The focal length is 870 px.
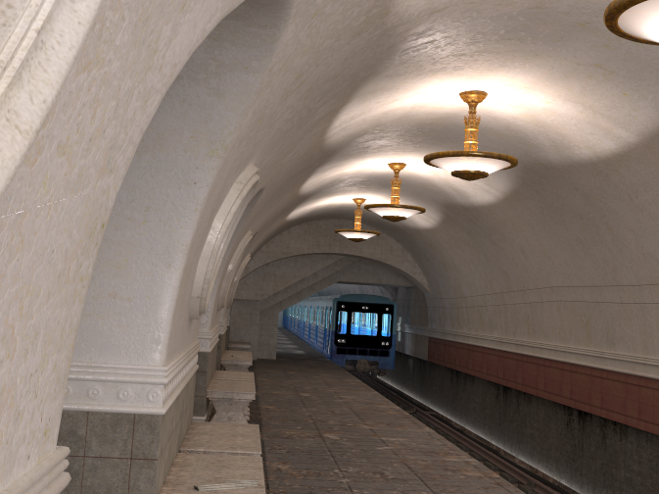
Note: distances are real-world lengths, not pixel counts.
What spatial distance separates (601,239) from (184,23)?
34.1ft

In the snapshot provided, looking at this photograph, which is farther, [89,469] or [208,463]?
[208,463]

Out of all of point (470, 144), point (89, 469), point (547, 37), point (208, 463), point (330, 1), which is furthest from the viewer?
point (470, 144)

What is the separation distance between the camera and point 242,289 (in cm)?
2421

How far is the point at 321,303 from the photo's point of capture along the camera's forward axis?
33.1 m

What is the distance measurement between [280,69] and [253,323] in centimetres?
2073

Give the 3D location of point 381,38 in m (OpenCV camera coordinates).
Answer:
(0.37, -1.50, 6.21)

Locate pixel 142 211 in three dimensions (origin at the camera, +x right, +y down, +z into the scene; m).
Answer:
(-1.02, -0.20, 4.72)

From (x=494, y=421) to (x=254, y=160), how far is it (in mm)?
13017

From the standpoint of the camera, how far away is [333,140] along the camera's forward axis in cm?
1037

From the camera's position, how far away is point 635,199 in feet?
33.3

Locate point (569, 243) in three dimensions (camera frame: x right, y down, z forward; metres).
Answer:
(3.55, -0.05, 12.87)

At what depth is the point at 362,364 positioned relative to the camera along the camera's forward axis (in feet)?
93.8

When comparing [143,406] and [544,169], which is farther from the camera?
[544,169]

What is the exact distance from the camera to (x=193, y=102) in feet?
14.2

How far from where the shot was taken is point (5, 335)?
58.1 inches

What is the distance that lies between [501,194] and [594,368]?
9.81 ft

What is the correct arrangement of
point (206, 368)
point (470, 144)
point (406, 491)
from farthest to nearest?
1. point (206, 368)
2. point (470, 144)
3. point (406, 491)

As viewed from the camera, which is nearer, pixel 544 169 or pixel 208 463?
pixel 208 463

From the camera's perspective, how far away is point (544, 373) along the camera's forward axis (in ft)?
49.2

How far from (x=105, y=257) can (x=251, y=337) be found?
66.6 feet

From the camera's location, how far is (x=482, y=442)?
18526mm

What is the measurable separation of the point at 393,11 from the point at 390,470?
199 inches
